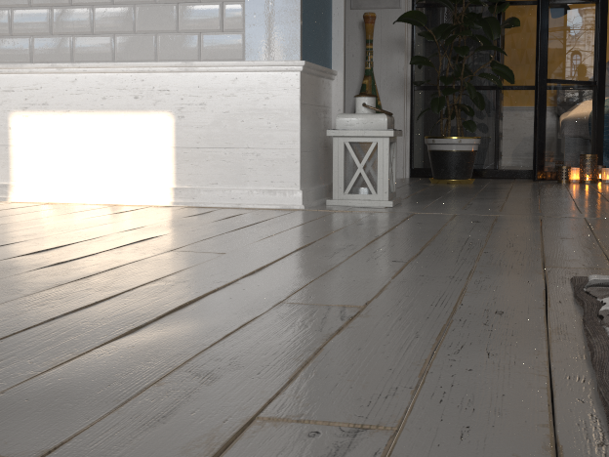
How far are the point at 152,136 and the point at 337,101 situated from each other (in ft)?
2.91

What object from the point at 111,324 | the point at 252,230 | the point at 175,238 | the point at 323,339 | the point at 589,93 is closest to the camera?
the point at 323,339

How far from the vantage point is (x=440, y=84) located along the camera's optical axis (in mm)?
6058

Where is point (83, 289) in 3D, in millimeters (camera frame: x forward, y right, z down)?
(1701, -427, 118)

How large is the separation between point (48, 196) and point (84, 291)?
7.35ft

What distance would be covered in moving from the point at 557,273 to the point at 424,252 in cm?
43

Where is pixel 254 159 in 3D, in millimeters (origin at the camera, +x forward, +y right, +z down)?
(3551, -205, -283)

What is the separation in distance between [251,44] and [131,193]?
0.82 metres

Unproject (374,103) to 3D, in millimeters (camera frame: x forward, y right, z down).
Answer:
(3706, 302, -542)

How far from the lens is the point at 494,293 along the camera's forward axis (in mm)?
1656

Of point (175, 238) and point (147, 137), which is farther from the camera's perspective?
point (147, 137)

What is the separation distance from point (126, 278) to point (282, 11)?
6.22 ft

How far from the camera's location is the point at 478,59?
5.97 metres

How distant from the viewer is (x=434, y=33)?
17.5 ft

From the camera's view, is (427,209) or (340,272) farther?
(427,209)

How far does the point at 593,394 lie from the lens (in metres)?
1.01

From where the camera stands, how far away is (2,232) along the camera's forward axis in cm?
266

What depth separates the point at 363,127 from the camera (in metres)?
3.63

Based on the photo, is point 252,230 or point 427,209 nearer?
point 252,230

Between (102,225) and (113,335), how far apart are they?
161 cm

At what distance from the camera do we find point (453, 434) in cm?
87

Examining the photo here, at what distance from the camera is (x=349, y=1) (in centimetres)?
601

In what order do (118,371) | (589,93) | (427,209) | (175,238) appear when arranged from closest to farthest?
(118,371) → (175,238) → (427,209) → (589,93)
